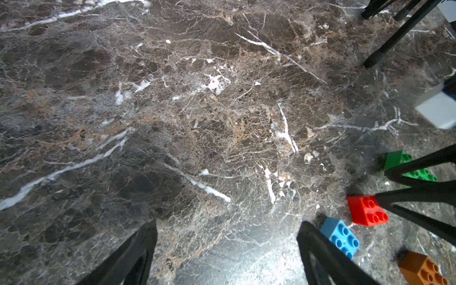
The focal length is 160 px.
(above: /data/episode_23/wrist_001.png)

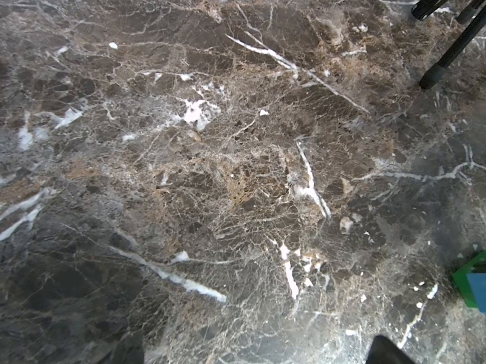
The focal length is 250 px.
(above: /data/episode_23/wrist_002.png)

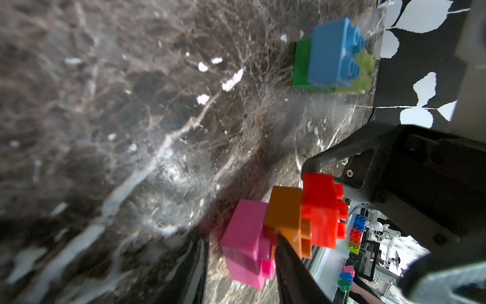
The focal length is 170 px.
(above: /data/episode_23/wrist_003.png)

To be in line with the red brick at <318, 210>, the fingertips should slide 45 mm to the right.
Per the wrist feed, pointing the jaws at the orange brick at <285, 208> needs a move up.
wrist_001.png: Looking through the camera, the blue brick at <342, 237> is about 181 mm away.
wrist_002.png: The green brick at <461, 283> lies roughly 251 mm from the fingertips.
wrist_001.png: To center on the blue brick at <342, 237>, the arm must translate right.
